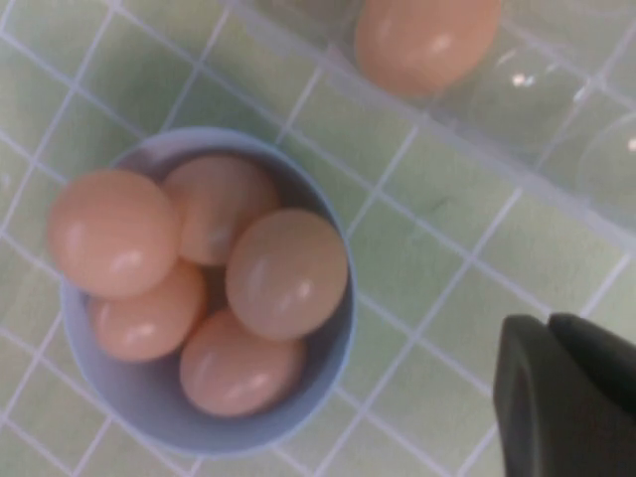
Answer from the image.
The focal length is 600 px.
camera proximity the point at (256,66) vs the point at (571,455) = The point at (571,455)
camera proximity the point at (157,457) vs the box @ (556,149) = The box @ (556,149)
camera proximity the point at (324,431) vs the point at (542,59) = The point at (542,59)
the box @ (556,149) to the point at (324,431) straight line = 15.8 cm
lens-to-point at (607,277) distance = 24.1 cm
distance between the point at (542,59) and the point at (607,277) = 9.0 cm
